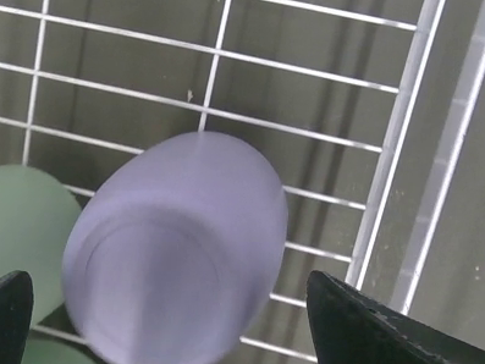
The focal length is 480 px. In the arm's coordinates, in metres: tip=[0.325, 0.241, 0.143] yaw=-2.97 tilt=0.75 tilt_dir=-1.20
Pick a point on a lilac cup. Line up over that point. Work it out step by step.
Lilac cup: pixel (175, 249)
Spot straight below the gripper: (168, 281)
Error right in the image ~ 0.007 m
Error up in the image ~ 0.015 m
Image right, in the arm's axes = (cos(yaw), sin(yaw)) = (cos(-2.97), sin(-2.97)) = (-0.985, -0.171)
Image up, in the arm's axes = (-sin(yaw), cos(yaw)) = (0.171, -0.985)
Move = error right * image right + error up * image up = 0.007 * (-0.985, -0.171) + 0.015 * (0.171, -0.985) = (-0.004, -0.016) m
Target = tip + move = (0.325, 0.241) + (-0.004, -0.016) = (0.321, 0.225) m
Distance to move = sqrt((-0.004)**2 + (-0.016)**2) = 0.016 m
Already lined up (within 0.02 m)? 0.016 < 0.02, so yes
